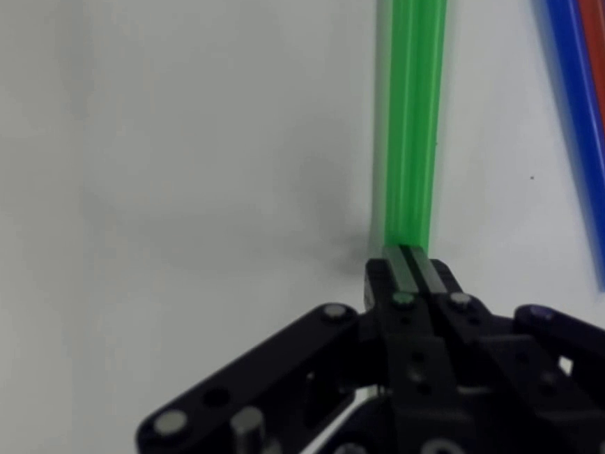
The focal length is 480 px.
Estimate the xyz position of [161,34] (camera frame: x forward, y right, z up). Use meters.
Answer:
(0.142, -0.042, 0.058)

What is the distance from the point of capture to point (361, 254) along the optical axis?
6.83 inches

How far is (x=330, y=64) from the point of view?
148 mm

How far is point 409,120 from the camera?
0.499 ft

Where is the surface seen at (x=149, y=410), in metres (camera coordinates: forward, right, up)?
(0.195, -0.062, -0.074)

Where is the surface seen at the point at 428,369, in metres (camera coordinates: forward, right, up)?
(0.091, 0.024, -0.027)

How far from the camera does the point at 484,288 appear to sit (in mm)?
182

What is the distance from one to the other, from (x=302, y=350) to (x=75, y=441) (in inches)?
5.69

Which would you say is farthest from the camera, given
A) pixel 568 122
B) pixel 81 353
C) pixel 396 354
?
pixel 81 353

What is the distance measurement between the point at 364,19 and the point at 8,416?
0.654ft

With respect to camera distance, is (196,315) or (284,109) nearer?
(284,109)

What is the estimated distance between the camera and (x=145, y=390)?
0.191m

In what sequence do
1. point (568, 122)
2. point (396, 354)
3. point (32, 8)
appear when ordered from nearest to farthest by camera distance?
point (396, 354) → point (32, 8) → point (568, 122)

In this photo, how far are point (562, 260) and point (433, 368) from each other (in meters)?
0.115

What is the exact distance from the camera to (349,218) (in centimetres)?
16.8

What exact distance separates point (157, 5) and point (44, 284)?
0.339ft

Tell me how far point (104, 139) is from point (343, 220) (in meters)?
0.083

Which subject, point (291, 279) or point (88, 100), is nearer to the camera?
point (88, 100)

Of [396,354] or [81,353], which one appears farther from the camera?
[81,353]

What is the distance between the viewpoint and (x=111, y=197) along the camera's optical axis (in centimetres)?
16.1

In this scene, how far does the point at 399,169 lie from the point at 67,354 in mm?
141

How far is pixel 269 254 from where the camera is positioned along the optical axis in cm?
17.2

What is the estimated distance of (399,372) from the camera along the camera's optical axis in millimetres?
90
